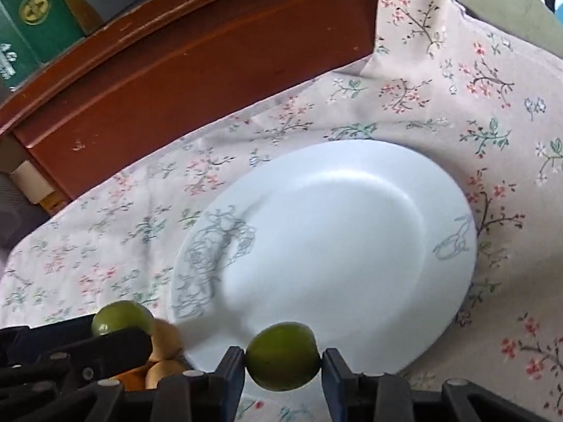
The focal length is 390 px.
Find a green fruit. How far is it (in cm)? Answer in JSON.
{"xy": [281, 358], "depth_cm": 14.0}
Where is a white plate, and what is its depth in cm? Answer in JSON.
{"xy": [354, 241], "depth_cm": 24.9}
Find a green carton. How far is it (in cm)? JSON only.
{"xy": [15, 3], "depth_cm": 23.7}
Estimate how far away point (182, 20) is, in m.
0.30
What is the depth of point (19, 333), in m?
0.16
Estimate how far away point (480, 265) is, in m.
0.20
